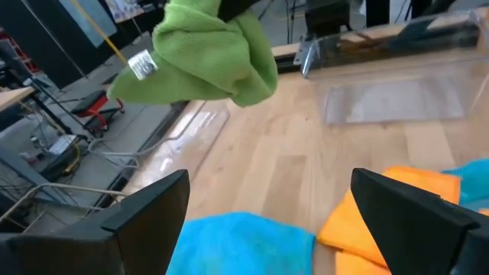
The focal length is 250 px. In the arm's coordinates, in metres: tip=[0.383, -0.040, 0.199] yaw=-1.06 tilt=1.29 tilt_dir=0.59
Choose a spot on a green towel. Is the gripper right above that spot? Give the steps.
Green towel: pixel (200, 55)
Spot straight below the gripper: below the picture
Gap right in the picture ≈ -0.046 m
Gap up in the picture ≈ 0.144 m
Picture right, in the arm's axes = (cos(yaw), sin(yaw)) = (cos(-1.06), sin(-1.06)) = (0.489, -0.872)
Picture up, in the arm's axes = (-sin(yaw), cos(yaw)) = (0.872, 0.489)
Move = gap right · picture right + gap up · picture up = -0.046 · (0.489, -0.872) + 0.144 · (0.872, 0.489) = (0.103, 0.111) m
Target = tip + move = (0.383, -0.040) + (0.103, 0.111) = (0.486, 0.071) m
Length of the move = √(0.103² + 0.111²) = 0.151 m
Lined up (within 0.02 m)? 0.151 ≥ 0.02, so no
